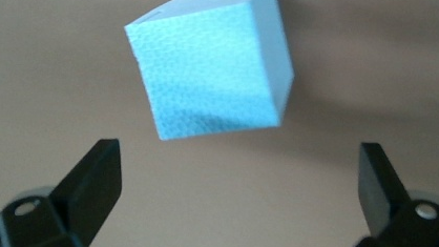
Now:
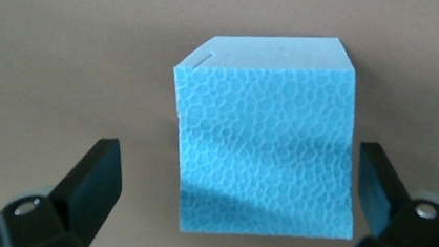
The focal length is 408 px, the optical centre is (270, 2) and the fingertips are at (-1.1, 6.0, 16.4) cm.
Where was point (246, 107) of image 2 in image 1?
[180, 44]
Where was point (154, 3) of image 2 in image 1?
out of view
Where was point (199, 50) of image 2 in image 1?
[153, 11]
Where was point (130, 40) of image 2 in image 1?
[115, 15]
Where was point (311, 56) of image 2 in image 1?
out of view
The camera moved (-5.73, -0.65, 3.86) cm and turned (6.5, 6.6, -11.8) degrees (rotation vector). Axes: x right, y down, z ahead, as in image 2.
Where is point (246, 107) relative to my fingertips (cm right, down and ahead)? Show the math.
Match in image 1: (180, 44)
Lens distortion: small
Without the rotation = (180, 44) rotated by (-6.5, -6.6, 11.8) degrees = (116, 68)
Disparity in x = 116 − 246 = -130 px
Pixels from centre = 116 − 270 = -154 px
Depth = (focal length × move right − pixels from centre × move ahead) / disparity = (408 × (-5.73) − (-154) × 3.86) / (-130) = (-2337.84 − (-594.44)) / (-130) = -1743.4 / (-130) = 13.4 cm
Right of the camera = (x − centre x) × depth / focal length = (246 − 270) × 13.4 / 408 = -0.8 cm
Down from the camera = (y − centre y) × depth / focal length = (107 − 2) × 13.4 / 408 = 3.4 cm
From the fingertips = (right, down, depth) − fingertips = (-0.8, 3.4, 13.4) − (-1.1, 6.0, 16.4) = (0.3, -2.6, -3.0) cm
Between the fingers? no
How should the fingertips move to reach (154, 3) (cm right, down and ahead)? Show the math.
Match in image 1: out of view, so can't triangulate
Depth by eye ≈ 19.5 cm
Right of the camera = (x − centre x) × depth / focal length = (154 − 270) × 19.5 / 408 = -5.5 cm
Down from the camera = (y − centre y) × depth / focal length = (3 − 2) × 19.5 / 408 = 0.0 cm
From the fingertips = (right, down, depth) − fingertips = (-5.5, 0.0, 19.5) − (-1.1, 6.0, 16.4) = (-4.4, -6.0, 3.1) cm
Between the fingers? no
